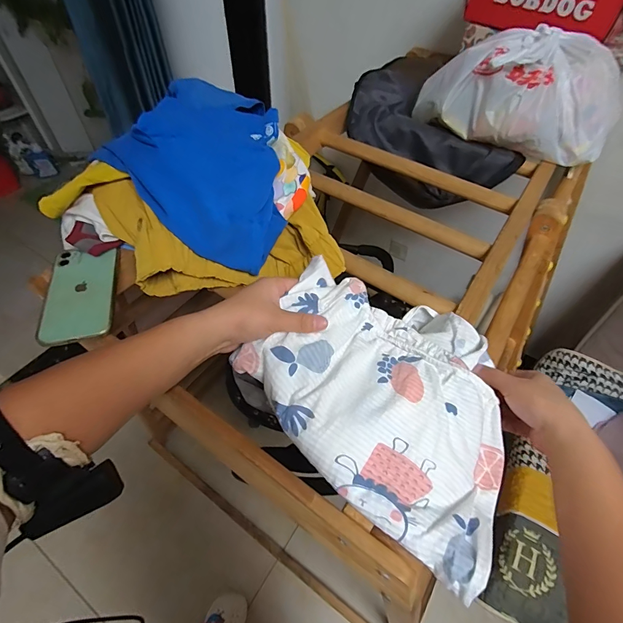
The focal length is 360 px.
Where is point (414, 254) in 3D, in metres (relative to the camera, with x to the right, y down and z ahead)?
(0.462, -0.258, 1.621)

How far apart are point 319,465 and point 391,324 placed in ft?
0.633

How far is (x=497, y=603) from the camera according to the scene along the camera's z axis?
874mm

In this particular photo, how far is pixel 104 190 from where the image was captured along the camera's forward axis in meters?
0.484

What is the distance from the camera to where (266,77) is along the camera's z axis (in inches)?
43.84

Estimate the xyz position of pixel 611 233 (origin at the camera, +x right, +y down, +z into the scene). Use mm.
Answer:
(939, -243, 1128)

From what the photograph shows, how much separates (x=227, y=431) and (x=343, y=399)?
0.380 ft

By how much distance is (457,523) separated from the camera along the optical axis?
11.72 inches

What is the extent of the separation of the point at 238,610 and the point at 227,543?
187mm

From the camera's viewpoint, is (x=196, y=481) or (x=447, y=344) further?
(x=196, y=481)

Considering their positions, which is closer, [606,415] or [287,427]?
[287,427]

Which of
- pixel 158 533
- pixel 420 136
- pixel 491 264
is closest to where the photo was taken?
pixel 491 264

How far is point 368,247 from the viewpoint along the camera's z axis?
121.7 cm

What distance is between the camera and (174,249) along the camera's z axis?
1.423 feet

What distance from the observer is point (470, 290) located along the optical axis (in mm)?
475

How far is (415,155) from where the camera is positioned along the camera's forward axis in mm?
777

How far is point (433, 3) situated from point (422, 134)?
0.729 metres

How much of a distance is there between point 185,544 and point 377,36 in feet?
6.065

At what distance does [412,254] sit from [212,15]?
111.3cm

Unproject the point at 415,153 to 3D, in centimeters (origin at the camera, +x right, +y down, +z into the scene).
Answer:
(22.4, -34.0, 77.6)

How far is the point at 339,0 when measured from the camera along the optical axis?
1.152 meters

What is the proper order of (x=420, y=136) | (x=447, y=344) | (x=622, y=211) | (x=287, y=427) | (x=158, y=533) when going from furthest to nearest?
(x=158, y=533), (x=622, y=211), (x=420, y=136), (x=447, y=344), (x=287, y=427)

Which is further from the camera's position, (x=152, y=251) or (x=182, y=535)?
(x=182, y=535)
